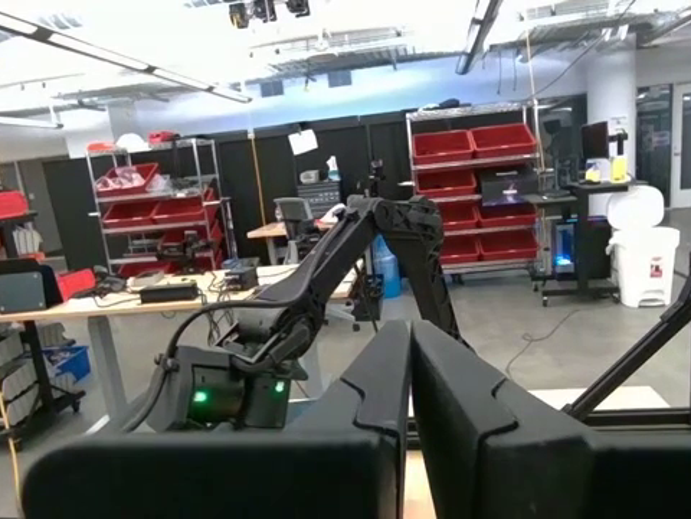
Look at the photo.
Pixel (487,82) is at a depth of 503 cm.
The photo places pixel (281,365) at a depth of 46 cm.
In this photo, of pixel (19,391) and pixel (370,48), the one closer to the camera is pixel (19,391).
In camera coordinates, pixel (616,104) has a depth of 464 cm.
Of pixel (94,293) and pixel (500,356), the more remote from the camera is pixel (500,356).
